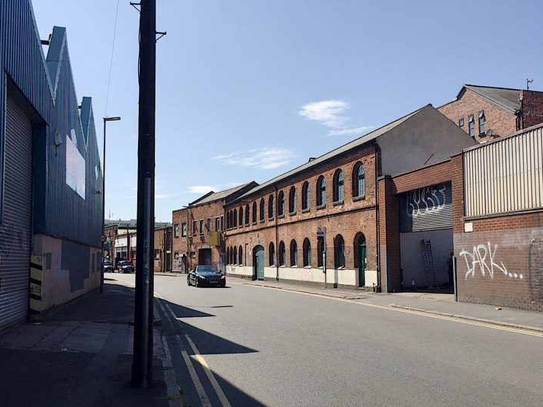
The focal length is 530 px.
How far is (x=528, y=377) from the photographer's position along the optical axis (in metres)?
7.53

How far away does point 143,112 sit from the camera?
7360mm

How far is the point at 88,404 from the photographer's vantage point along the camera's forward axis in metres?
6.31

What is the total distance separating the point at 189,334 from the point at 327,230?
21.2 meters

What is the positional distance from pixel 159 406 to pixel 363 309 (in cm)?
1288

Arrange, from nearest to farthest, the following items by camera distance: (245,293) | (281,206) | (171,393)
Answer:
(171,393)
(245,293)
(281,206)

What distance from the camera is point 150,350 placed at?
708 cm

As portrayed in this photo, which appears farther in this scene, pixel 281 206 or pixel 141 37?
pixel 281 206

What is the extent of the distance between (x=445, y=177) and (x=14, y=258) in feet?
54.0

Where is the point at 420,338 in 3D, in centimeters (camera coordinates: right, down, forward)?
(318, 288, 1147)

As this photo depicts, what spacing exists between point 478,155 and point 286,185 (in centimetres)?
2243

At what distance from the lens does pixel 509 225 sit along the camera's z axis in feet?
57.6

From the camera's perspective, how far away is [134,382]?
7.07 m

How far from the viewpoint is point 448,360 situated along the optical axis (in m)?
8.83

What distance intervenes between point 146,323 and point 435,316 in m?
11.3

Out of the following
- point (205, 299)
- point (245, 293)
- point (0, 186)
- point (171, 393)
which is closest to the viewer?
point (171, 393)

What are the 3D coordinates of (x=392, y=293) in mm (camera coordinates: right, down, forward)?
(5730, 4287, 25435)

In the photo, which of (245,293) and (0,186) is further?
(245,293)

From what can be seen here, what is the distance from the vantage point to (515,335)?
38.7 ft

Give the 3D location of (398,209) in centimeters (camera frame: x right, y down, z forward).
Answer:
(635, 32, 2684)

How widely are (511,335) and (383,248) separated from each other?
14.8 m

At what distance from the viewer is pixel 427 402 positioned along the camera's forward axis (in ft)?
20.8

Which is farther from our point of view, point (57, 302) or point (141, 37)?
point (57, 302)
